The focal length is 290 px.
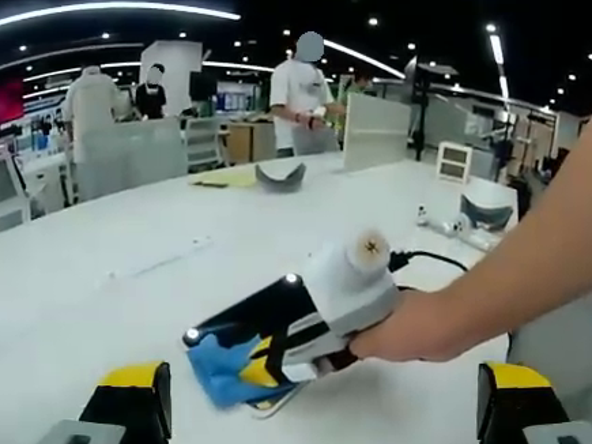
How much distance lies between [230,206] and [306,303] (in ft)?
1.552

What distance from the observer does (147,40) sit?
14.290 ft

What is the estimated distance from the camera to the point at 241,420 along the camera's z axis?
24.1 cm

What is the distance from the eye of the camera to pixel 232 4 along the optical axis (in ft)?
11.779

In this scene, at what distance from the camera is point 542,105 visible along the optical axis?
4016mm

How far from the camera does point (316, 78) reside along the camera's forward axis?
170.7cm

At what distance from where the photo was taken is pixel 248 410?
0.253 metres

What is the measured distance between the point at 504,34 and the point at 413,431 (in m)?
4.956

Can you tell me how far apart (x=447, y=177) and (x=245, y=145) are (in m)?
3.813

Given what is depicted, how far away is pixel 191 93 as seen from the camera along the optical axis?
3483 mm

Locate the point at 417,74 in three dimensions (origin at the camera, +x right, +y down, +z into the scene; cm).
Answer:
(92.9, -118.9, 192.6)

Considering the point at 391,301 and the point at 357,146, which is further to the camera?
the point at 357,146

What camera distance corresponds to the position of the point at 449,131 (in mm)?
5284

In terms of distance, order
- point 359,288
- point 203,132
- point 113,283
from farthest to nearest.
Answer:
point 203,132, point 113,283, point 359,288

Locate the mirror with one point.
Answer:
(253, 308)

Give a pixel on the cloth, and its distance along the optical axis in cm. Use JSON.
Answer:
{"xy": [222, 369], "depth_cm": 27.4}

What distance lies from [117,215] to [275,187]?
518 millimetres

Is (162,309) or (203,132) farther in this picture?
(203,132)

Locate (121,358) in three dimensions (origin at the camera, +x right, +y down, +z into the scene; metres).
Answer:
(-0.231, 0.171, 0.293)
